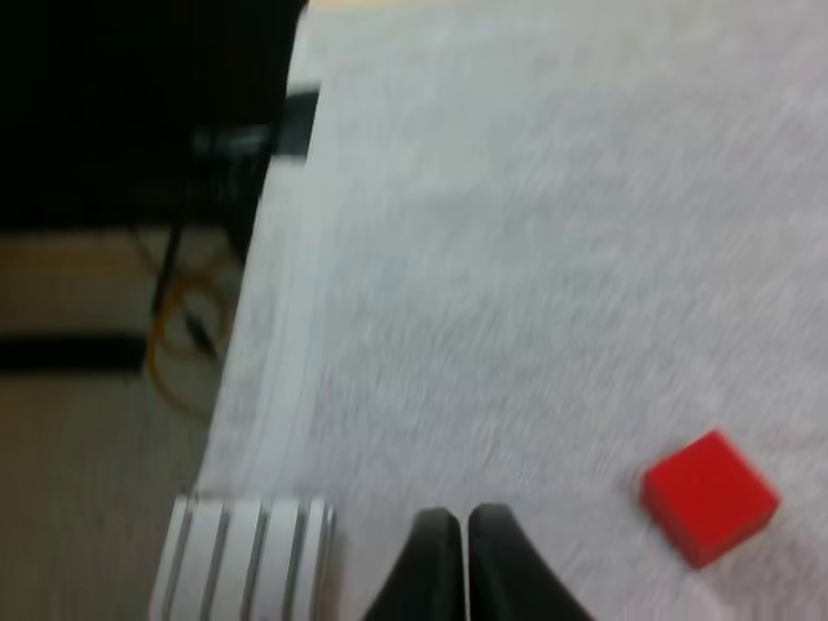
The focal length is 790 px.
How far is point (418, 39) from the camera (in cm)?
57.1
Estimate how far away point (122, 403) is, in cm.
148.6
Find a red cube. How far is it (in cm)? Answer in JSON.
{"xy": [710, 497], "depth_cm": 32.6}
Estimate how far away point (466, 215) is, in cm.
47.6
